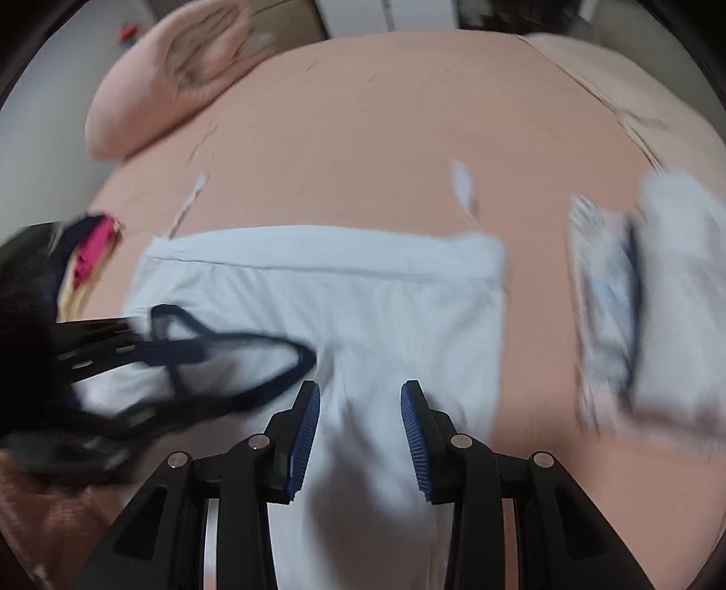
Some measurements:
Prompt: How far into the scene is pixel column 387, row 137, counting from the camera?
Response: about 9.6 inches

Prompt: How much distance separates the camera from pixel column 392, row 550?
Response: about 4.2 inches

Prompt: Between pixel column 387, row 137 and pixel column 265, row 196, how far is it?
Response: about 5.4 inches

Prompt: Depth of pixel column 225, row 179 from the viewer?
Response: about 11.1 inches

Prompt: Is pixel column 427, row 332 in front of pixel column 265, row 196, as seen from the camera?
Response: yes

